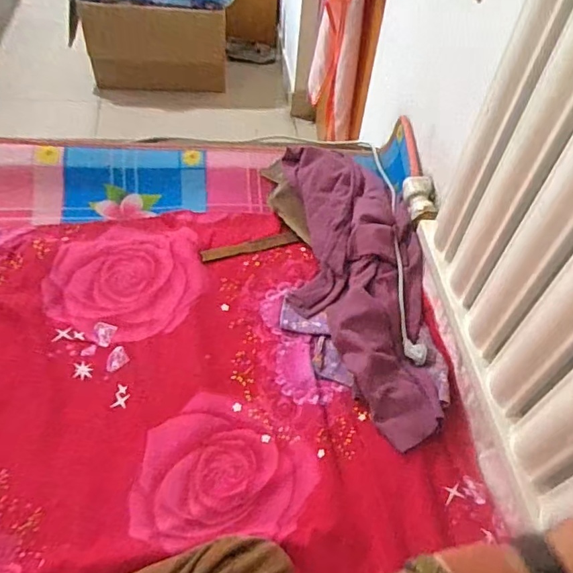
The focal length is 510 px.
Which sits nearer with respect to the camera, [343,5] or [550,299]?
[550,299]

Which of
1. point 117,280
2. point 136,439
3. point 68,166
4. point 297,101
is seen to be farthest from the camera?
point 297,101

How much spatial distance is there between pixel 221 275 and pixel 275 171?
10.21 inches

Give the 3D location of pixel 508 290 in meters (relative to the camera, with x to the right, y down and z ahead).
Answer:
(0.270, 0.005, 0.583)

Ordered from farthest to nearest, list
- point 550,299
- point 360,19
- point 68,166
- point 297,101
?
1. point 297,101
2. point 360,19
3. point 68,166
4. point 550,299

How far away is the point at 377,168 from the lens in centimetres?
105.9

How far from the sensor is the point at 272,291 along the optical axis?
0.890 metres

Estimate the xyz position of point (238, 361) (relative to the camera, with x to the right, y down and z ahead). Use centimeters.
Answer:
(-6.9, 11.5, 79.5)

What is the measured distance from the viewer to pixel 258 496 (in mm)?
676

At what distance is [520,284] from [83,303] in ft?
2.169

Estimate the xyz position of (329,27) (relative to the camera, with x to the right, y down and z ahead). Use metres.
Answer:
(0.123, -0.704, 1.388)

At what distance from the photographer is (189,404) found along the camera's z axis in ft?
2.456

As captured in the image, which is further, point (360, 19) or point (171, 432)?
point (360, 19)

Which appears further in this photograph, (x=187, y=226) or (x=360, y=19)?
(x=360, y=19)

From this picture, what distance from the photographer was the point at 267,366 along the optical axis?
0.793 m

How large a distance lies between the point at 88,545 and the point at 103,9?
2267 mm

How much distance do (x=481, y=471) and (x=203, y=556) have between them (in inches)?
15.27

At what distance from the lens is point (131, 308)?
0.850 metres

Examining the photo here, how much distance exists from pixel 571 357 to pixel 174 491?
50.5cm

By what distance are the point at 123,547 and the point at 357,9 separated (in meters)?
1.242

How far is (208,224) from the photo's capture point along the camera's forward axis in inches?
38.65

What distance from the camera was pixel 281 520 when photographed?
655mm

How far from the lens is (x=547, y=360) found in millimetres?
512
